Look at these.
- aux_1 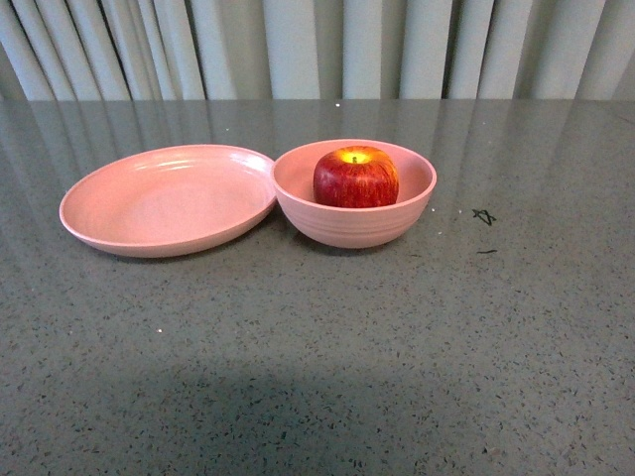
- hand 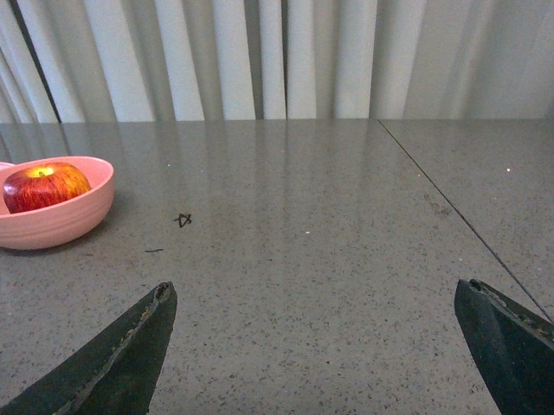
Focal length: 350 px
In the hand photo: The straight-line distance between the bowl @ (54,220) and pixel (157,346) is 26.8cm.
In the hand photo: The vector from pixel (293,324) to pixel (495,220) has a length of 26.7cm.
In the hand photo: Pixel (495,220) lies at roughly 37.3cm from the camera.
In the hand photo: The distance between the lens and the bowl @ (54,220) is 29.7cm.
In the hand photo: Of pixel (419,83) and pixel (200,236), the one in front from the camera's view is pixel (200,236).
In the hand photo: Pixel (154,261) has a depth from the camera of 31.6cm.
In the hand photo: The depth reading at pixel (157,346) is 8.7cm.
